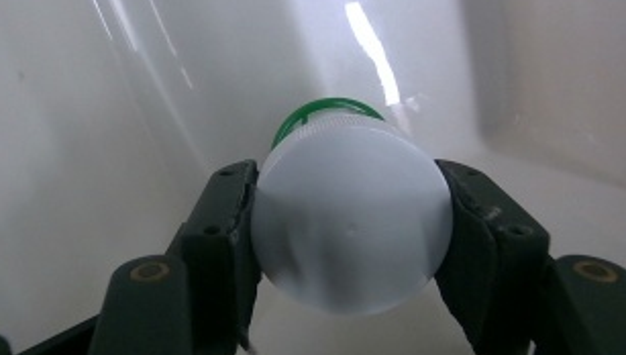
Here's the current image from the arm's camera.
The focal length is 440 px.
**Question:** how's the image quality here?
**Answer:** it's a bit soft and dim, with some bright glare on the shiny surface behind.

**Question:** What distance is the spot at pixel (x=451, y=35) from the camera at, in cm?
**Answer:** Depth: 17.5 cm.

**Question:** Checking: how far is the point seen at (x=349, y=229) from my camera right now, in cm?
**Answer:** Roughly 9.0 cm.

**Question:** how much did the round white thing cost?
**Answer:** there's no way to tell its price from this photo.

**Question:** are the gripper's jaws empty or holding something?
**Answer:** holding something

